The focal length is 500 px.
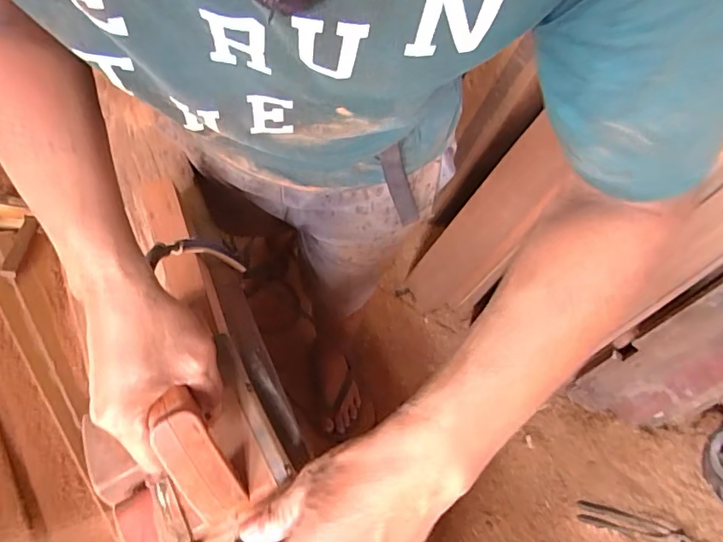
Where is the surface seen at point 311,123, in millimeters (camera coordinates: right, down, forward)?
(-42, -122, 406)

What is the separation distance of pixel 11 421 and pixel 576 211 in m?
0.734

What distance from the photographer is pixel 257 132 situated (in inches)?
16.25

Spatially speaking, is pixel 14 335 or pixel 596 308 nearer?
pixel 596 308

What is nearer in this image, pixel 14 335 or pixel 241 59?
pixel 241 59

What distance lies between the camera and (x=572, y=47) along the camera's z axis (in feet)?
0.849

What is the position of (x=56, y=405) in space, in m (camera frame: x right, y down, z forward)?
(-0.425, 0.186, 0.695)

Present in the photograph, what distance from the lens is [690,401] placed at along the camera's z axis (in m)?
1.182

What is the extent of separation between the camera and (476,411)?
0.322 meters

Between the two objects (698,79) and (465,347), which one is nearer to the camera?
(698,79)

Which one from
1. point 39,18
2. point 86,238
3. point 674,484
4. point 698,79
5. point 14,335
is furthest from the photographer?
point 674,484

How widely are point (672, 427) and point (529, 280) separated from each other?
1.224m

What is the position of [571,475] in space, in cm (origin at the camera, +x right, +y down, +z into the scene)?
(48.7, 47.3, 122.8)

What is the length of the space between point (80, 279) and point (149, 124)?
488 millimetres

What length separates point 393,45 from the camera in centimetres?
26.5

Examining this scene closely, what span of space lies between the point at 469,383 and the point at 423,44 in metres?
0.204

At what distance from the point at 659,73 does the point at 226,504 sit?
1.244 ft

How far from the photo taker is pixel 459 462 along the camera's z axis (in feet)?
1.050

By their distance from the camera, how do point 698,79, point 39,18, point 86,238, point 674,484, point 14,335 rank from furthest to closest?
point 674,484 > point 14,335 > point 86,238 > point 39,18 > point 698,79

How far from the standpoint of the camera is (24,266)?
0.762m

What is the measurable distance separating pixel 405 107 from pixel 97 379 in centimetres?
29.2

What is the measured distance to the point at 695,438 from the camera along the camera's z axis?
128.8 cm

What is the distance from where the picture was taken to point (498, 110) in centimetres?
116.9
